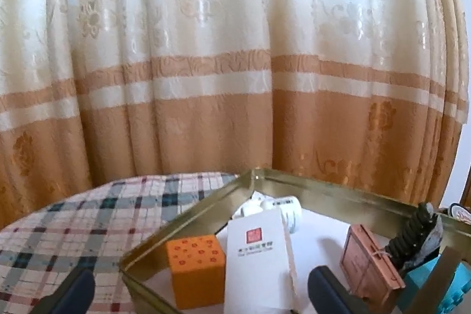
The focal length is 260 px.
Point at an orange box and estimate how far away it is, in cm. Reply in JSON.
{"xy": [197, 261], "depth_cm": 17.0}
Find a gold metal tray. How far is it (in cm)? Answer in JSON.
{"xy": [384, 215], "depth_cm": 20.9}
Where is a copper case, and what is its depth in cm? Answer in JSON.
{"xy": [372, 276], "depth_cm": 14.4}
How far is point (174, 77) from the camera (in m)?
0.354
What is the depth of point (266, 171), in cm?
28.2
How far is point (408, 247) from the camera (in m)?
0.152
